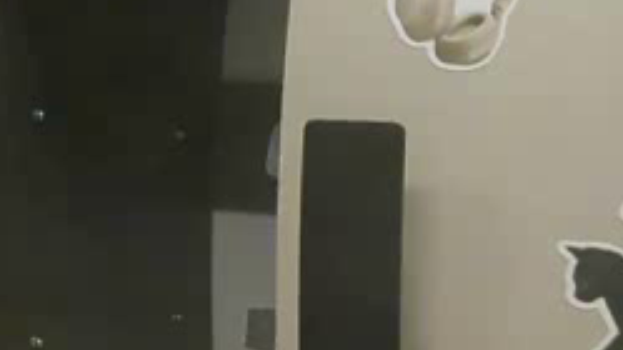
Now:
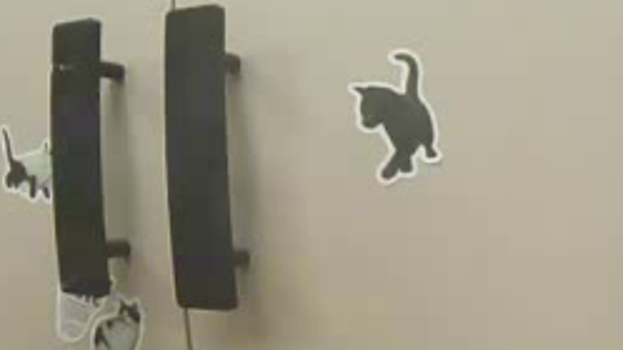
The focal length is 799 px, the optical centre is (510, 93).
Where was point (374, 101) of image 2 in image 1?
[593, 267]
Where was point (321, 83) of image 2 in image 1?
[523, 229]
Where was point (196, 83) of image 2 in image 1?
[360, 223]
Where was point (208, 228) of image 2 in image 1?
out of view
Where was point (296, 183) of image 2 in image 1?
out of view
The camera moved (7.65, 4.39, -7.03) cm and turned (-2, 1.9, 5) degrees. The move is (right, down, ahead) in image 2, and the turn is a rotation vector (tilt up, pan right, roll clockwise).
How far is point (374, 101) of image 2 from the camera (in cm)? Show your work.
Match in image 1: (593, 267)
Lens distortion: too large to triangulate
Depth ~ 32.0 cm
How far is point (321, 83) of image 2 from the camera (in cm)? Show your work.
Match in image 1: (523, 229)
Lens distortion: too large to triangulate
Depth ~ 32.5 cm
